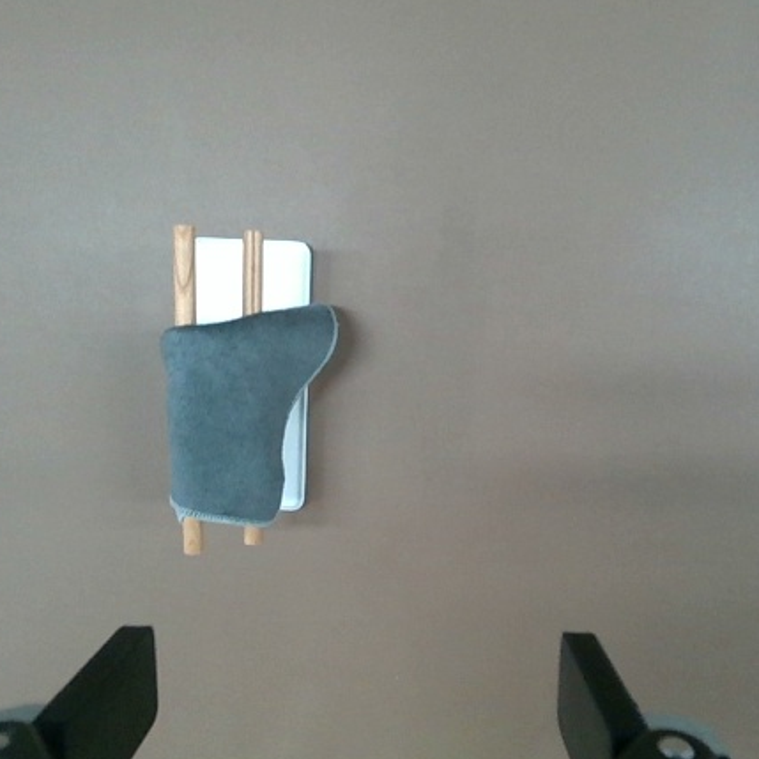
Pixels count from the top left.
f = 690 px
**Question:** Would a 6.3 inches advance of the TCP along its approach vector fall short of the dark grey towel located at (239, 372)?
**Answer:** yes

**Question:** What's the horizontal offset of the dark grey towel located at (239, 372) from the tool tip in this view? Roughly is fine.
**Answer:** left 4 inches

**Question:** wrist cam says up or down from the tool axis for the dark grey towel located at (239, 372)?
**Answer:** up

